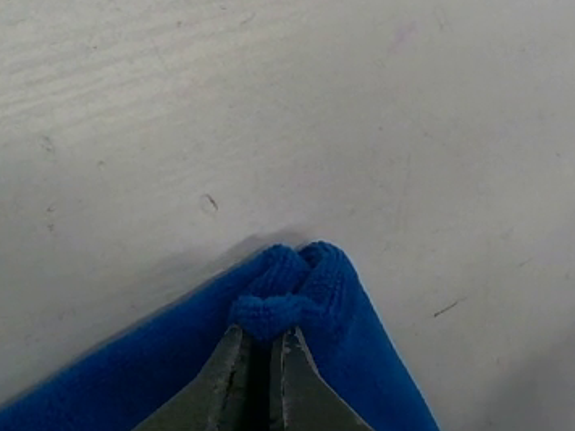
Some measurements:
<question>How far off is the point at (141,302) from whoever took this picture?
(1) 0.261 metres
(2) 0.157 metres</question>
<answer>2</answer>
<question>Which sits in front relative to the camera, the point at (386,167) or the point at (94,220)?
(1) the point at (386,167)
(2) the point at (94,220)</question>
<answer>2</answer>
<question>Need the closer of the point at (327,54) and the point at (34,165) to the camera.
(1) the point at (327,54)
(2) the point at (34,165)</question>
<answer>2</answer>
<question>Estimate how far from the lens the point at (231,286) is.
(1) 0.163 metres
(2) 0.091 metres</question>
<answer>1</answer>
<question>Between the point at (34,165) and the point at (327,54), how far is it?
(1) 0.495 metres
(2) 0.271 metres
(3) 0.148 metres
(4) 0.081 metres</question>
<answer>4</answer>
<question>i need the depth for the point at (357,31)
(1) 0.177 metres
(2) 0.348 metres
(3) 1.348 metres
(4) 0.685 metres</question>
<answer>1</answer>
